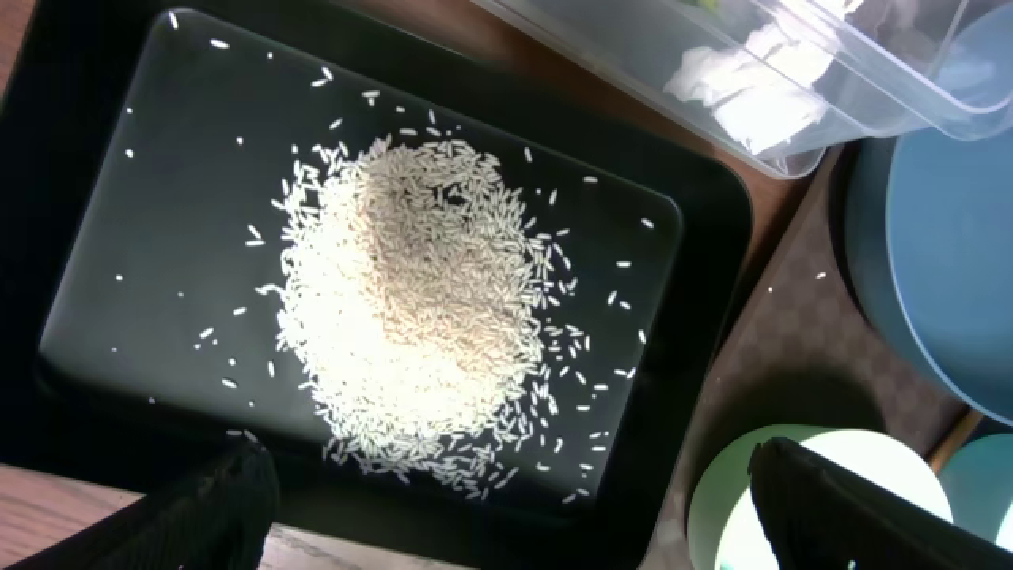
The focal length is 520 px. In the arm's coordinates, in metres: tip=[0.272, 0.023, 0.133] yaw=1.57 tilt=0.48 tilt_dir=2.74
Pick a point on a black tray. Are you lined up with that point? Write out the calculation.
Black tray: pixel (117, 448)
Going straight down, the gripper lands at: (445, 355)
Error right in the image ≈ -0.129 m
Error up in the image ≈ -0.034 m
Image right, in the arm's axes = (cos(yaw), sin(yaw)) = (cos(1.57), sin(1.57)) = (0.001, 1.000)
Image up, in the arm's axes = (-sin(yaw), cos(yaw)) = (-1.000, 0.001)
Move = error right * image right + error up * image up = -0.129 * (0.001, 1.000) + (-0.034) * (-1.000, 0.001) = (0.034, -0.129) m
New position = tip + move = (0.272, 0.023) + (0.034, -0.129) = (0.306, -0.106) m
Distance to move = sqrt(0.034^2 + (-0.129)^2) = 0.133 m
Lined up (within 0.02 m)? 0.133 >= 0.02, so no
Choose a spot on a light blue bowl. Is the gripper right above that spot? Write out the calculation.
Light blue bowl: pixel (929, 192)
Going straight down, the gripper lands at: (445, 355)
Error right in the image ≈ 0.258 m
Error up in the image ≈ 0.084 m
Image right, in the arm's axes = (cos(yaw), sin(yaw)) = (cos(1.57), sin(1.57)) = (0.001, 1.000)
Image up, in the arm's axes = (-sin(yaw), cos(yaw)) = (-1.000, 0.001)
Move = error right * image right + error up * image up = 0.258 * (0.001, 1.000) + 0.084 * (-1.000, 0.001) = (-0.084, 0.258) m
New position = tip + move = (0.272, 0.023) + (-0.084, 0.258) = (0.188, 0.281) m
Distance to move = sqrt((-0.084)^2 + 0.258^2) = 0.271 m
Lined up (within 0.02 m)? 0.271 >= 0.02, so no
